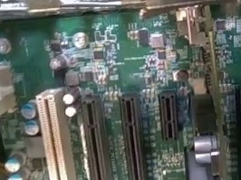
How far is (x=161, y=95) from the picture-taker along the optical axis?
0.184 metres

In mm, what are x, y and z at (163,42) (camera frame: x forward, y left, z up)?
(182, -22, 24)

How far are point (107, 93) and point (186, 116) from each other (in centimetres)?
4.4

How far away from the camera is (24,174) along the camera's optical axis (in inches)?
8.24

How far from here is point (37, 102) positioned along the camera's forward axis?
0.188 m

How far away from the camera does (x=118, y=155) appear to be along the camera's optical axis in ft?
0.661

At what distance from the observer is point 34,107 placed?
0.198 m

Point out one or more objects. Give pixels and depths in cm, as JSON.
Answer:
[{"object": "gpu", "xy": [203, 116], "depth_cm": 15.6}, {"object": "green motherboard", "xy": [118, 52], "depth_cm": 19.0}]

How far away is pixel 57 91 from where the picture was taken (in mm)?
191

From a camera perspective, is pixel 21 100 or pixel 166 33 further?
pixel 21 100

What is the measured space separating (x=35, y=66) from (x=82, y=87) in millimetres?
27

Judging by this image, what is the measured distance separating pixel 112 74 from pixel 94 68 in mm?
10

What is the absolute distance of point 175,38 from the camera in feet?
0.598

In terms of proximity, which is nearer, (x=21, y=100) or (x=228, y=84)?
(x=228, y=84)

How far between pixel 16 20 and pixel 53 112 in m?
0.052

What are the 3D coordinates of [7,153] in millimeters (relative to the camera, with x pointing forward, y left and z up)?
(211, 62, -35)

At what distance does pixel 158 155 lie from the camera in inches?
7.82
